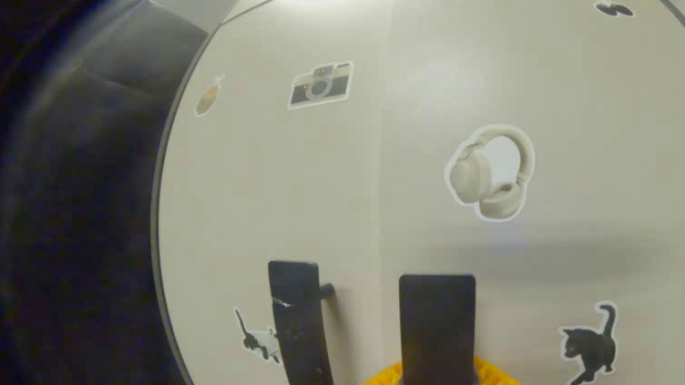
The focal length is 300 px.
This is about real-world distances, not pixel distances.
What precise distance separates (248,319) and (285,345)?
0.08 m

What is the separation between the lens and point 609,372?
77mm

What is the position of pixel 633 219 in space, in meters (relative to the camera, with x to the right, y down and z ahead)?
(0.141, 0.008, 0.091)

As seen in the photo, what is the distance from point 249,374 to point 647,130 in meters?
0.34

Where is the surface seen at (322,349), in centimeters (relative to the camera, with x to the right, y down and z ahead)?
(-1.6, 8.5, 12.6)

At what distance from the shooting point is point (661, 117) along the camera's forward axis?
8.7 cm

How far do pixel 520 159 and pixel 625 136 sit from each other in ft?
0.22

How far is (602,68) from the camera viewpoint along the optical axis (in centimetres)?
10.9

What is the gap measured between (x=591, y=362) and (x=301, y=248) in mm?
188

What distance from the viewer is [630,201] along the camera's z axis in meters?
0.09

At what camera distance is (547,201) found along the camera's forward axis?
4.57 inches

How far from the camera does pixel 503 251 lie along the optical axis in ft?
0.40

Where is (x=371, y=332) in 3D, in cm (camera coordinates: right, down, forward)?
(1.2, 9.0, 14.9)

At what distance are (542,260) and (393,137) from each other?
11.0 cm

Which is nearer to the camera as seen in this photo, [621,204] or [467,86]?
[621,204]

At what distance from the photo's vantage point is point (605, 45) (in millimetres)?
109

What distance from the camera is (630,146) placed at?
9.7 centimetres

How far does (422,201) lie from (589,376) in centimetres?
15.0

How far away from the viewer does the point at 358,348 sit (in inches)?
5.96

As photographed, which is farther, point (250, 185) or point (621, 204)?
point (250, 185)

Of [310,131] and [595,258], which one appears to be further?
[310,131]
